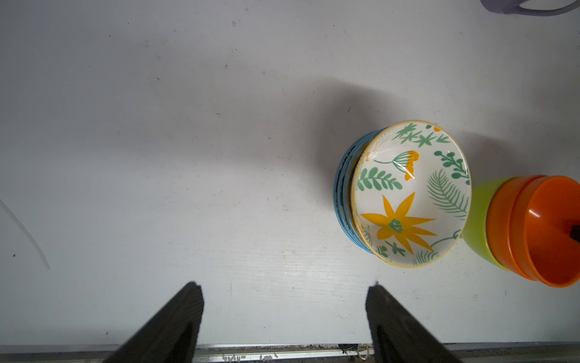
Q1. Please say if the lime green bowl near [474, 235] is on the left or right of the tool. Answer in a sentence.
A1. For alignment with the lime green bowl near [474, 235], the direction of travel is right.

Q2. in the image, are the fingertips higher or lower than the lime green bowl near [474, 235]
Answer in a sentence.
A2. In the image, the fingertips appear lower than the lime green bowl near [474, 235].

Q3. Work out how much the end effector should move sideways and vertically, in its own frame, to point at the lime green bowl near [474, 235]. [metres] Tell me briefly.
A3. Move the gripper 0.241 m right and 0.091 m down.

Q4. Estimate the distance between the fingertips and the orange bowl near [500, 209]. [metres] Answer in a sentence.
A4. Measured at the fingertips, my distance to the orange bowl near [500, 209] is 0.277 m.

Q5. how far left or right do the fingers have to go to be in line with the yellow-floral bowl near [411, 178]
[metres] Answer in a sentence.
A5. Measured sideways from the fingers, the position of the yellow-floral bowl near [411, 178] is 0.137 m right.

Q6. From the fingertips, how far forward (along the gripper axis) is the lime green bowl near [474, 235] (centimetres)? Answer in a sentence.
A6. The forward offset of the lime green bowl near [474, 235] from the gripper's fingertips along the approach axis is 13.9 cm.

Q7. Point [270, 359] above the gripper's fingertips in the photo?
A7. No.

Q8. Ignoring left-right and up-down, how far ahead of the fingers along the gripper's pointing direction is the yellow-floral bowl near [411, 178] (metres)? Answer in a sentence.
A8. The approach depth from the fingertips to the yellow-floral bowl near [411, 178] is about 0.136 m.

